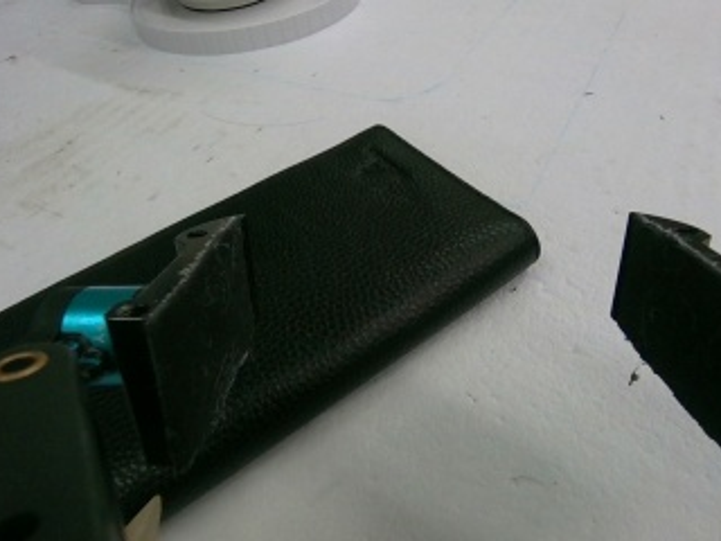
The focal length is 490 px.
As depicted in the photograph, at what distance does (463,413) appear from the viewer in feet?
0.454

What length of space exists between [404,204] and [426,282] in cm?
3.7

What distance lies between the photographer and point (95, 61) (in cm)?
33.7

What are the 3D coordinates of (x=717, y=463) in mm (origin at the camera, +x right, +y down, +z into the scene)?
(92, 50, 119)

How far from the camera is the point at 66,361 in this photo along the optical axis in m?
0.067

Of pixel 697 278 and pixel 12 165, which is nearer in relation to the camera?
pixel 697 278

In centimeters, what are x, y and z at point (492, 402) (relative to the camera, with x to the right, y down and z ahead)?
(3.8, 3.8, 13.9)

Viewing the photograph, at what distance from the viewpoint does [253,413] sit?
0.428 feet

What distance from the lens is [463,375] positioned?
0.480 feet

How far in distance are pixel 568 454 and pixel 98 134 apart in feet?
0.889

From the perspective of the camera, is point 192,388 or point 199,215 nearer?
point 192,388

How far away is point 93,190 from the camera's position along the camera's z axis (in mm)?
236

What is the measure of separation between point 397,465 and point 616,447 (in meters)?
0.058

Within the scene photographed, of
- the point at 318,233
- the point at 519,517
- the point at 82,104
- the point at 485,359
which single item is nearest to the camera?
the point at 519,517

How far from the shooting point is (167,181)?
23.3cm

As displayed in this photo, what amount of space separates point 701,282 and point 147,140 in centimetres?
25.6

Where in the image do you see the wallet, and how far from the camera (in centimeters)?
(370, 237), 16.4 centimeters

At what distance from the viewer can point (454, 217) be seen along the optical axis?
16.5 centimetres
